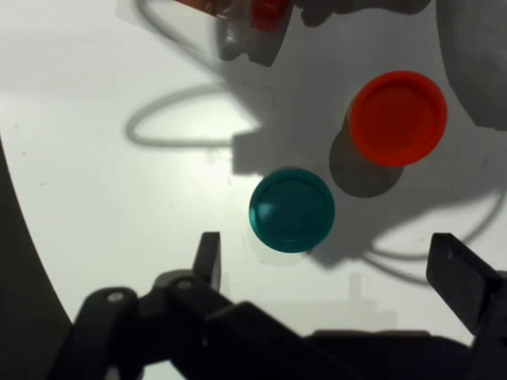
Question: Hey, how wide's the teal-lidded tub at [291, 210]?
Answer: I'd say 5.0 centimeters.

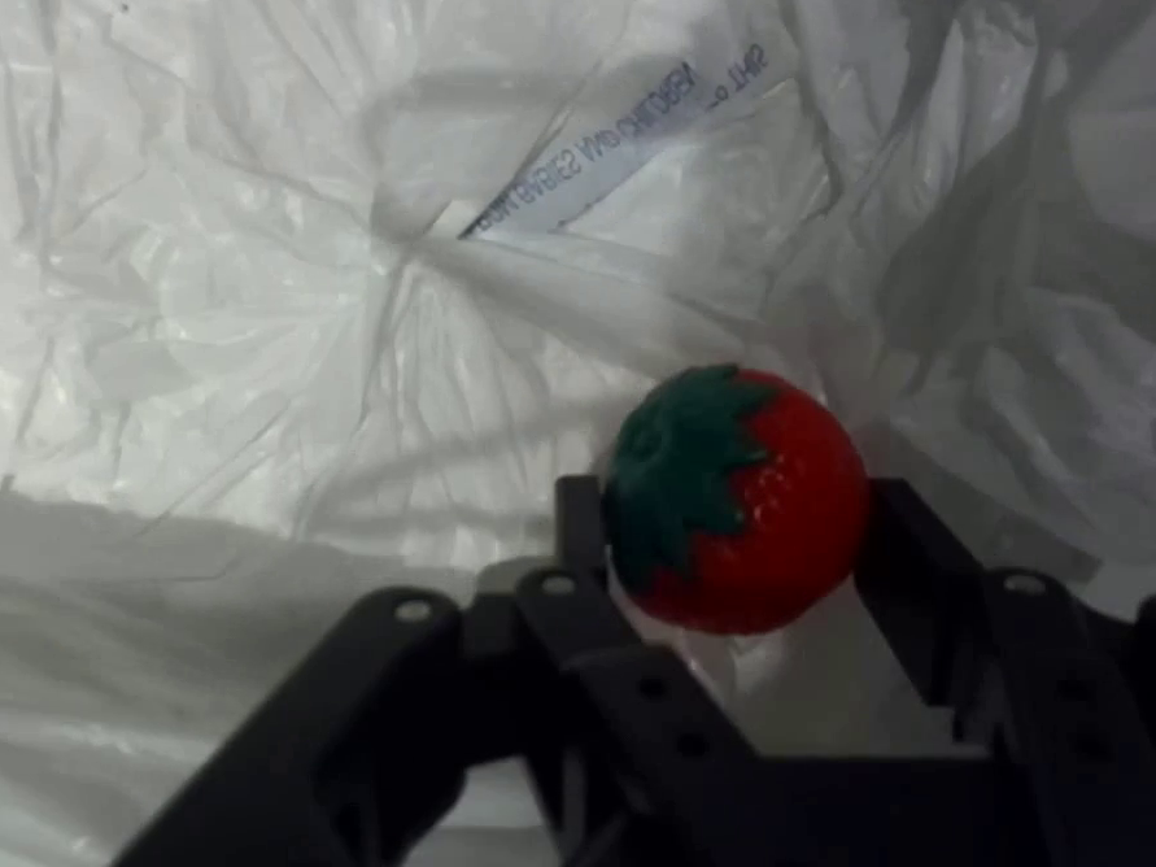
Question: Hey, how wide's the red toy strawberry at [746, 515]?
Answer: I'd say 4.2 centimeters.

